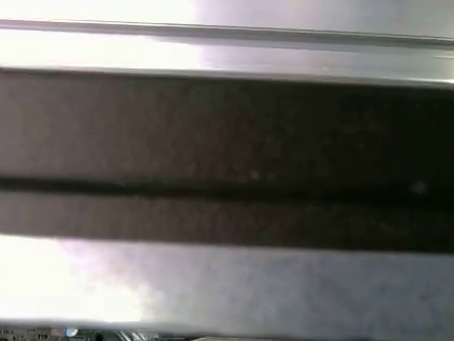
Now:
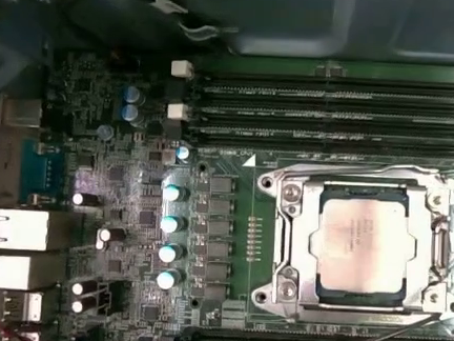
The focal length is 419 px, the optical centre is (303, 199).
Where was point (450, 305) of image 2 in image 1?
out of view
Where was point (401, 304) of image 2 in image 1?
out of view
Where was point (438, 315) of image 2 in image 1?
out of view
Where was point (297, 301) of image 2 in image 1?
out of view
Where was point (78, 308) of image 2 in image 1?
out of view
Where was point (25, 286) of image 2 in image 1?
out of view
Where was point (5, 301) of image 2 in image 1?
out of view
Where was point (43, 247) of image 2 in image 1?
out of view
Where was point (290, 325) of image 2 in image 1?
out of view
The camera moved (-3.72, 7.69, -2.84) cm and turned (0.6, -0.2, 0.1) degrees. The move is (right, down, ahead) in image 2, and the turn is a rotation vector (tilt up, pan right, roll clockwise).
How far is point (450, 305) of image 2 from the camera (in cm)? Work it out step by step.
Same point in image 1: out of view, so can't triangulate
Depth ≈ 20.0 cm
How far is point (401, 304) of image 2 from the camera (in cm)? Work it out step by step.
Same point in image 1: out of view, so can't triangulate
Depth ≈ 19.6 cm
